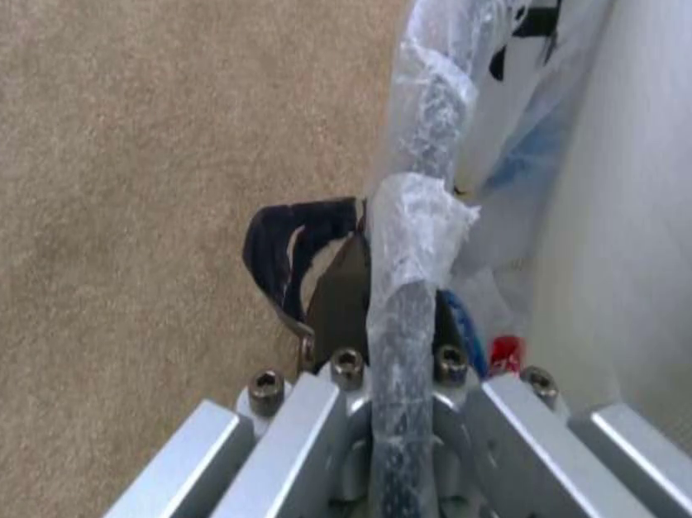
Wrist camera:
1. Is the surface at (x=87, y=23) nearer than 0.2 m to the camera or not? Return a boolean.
false
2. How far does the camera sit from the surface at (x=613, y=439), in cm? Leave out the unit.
8
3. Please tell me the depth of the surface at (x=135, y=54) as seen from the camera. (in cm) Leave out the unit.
39
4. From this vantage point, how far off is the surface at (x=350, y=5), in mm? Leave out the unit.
496
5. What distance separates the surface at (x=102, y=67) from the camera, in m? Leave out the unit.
0.38
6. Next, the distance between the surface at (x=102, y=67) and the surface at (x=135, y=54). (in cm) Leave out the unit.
3
